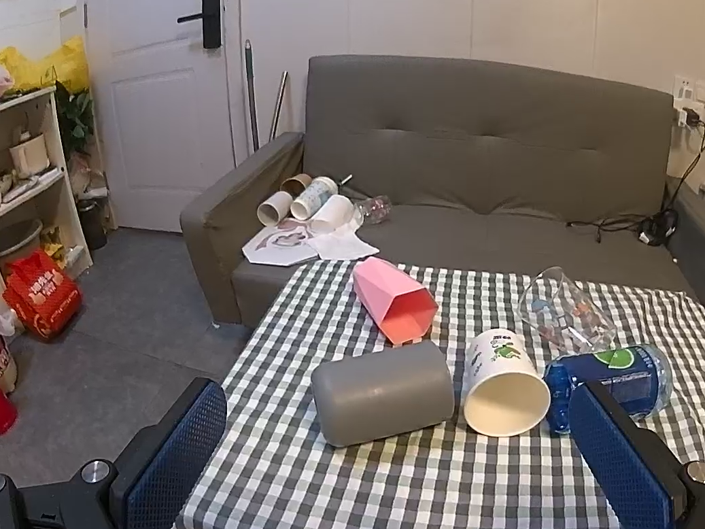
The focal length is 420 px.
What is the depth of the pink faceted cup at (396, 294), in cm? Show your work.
Real size ≈ 5.9 cm
Opposite edges: (369, 315), (415, 280)
Size in pixels = √((415 − 369)² + (315 − 280)²) = 58 px
Distance = focal length × real size / size in pixels = 420 × 5.9 / 58 = 42.7 cm
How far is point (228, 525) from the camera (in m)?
0.25
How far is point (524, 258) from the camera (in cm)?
101.0
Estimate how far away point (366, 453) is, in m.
0.32
